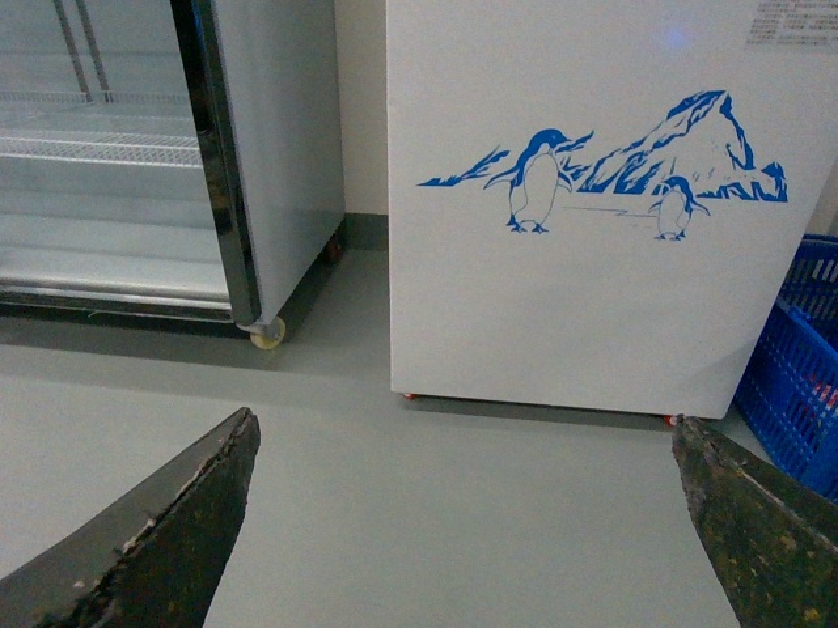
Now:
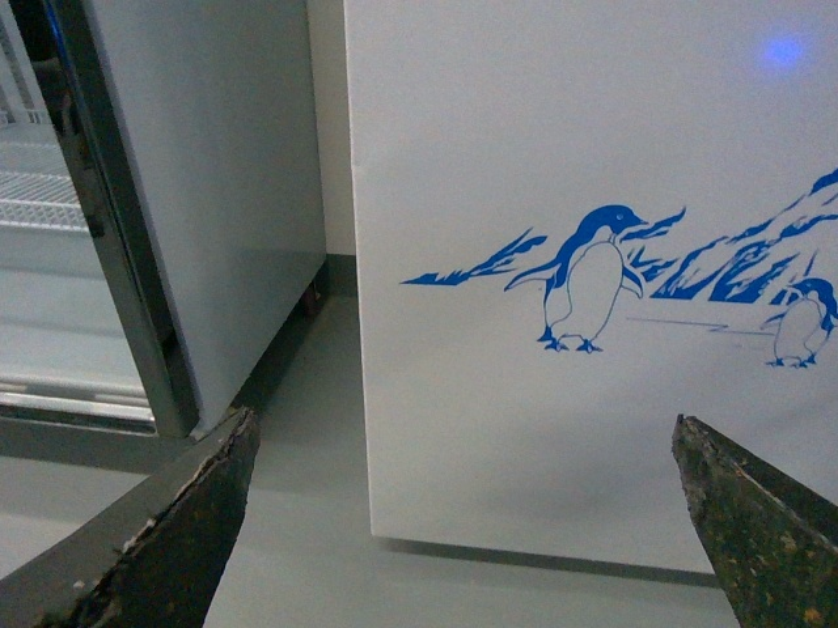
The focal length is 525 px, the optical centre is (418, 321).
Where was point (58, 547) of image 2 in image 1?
on the gripper
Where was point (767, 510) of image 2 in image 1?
on the gripper
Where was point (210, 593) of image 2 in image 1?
on the gripper
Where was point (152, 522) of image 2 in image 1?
on the gripper
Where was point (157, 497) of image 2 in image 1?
on the gripper
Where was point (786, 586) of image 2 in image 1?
on the gripper
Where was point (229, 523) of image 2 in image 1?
on the gripper
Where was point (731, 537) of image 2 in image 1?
on the gripper
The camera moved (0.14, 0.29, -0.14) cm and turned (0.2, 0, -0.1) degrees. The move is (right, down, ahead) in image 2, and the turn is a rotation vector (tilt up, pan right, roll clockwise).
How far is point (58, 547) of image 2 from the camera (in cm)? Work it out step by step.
In image 1: it moves with the camera, so can't triangulate
Depth by eye: about 6.4 cm
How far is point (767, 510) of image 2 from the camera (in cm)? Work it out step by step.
In image 1: it moves with the camera, so can't triangulate
Depth by eye: about 7.6 cm
